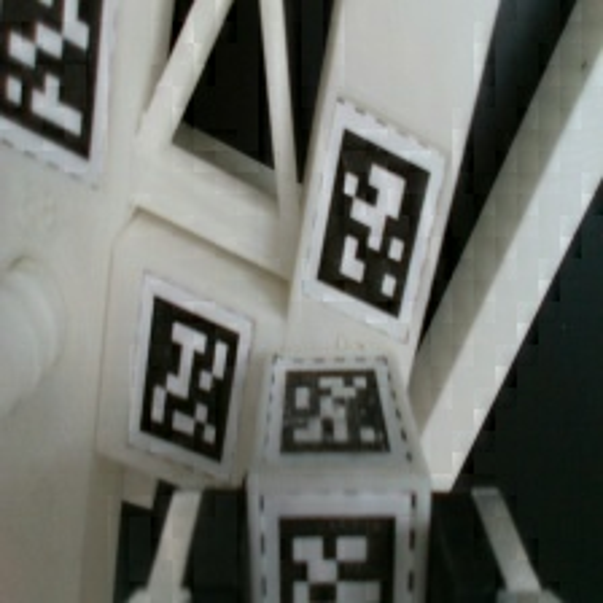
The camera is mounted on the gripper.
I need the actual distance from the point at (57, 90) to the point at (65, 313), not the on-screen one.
Approximately 0.027 m.
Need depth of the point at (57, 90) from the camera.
Approximately 0.087 m.
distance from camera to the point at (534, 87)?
Approximately 0.181 m.
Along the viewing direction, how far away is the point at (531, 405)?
Approximately 0.213 m.
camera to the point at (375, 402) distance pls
Approximately 0.080 m.
